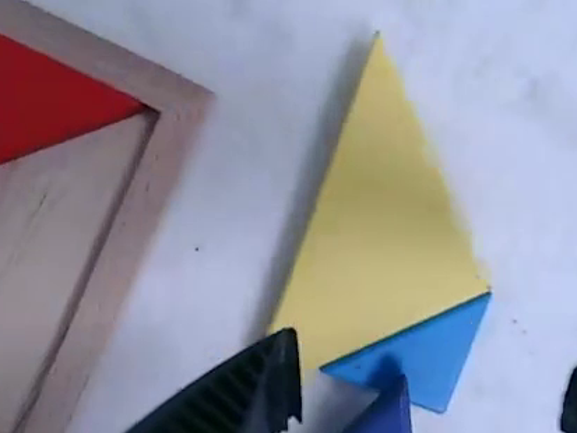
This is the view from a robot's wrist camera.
**Question:** i need the depth for the yellow triangle at (x=386, y=236)
(Unit: inches)
**Answer:** 6.2

**Question:** i need the depth for pixel (x=240, y=172)
(Unit: inches)
**Answer:** 6.7

**Question:** i need the depth for pixel (x=183, y=64)
(Unit: inches)
**Answer:** 6.7

**Question:** i need the depth for the light blue triangle at (x=424, y=347)
(Unit: inches)
**Answer:** 6.2

**Question:** i need the depth for pixel (x=176, y=426)
(Unit: inches)
**Answer:** 3.9

**Question:** i need the depth for pixel (x=221, y=294)
(Unit: inches)
**Answer:** 6.7

**Question:** how far apart pixel (x=309, y=312) and the light blue triangle at (x=424, y=347)
(Unit: inches)
**Answer:** 1.2

**Question:** Estimate the true distance between pixel (x=183, y=64) and the yellow triangle at (x=386, y=236). (Unit: inches)
**Answer:** 2.7

